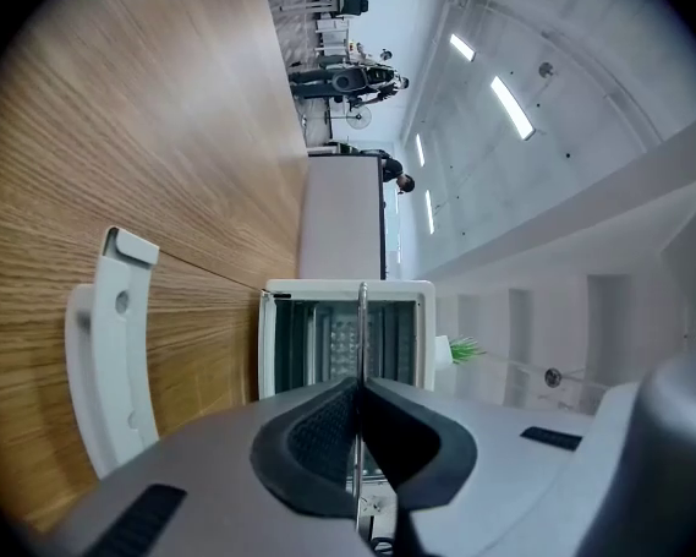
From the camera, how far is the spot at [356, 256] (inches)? It's roughly 20.1 inches from the lens.
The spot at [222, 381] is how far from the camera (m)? 0.165 meters, roughly.
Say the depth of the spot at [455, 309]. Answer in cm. About 371.3 centimeters.
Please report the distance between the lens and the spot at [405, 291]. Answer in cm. Estimated at 24.1 centimeters.
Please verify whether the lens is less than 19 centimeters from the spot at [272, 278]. no
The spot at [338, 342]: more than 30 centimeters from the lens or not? yes
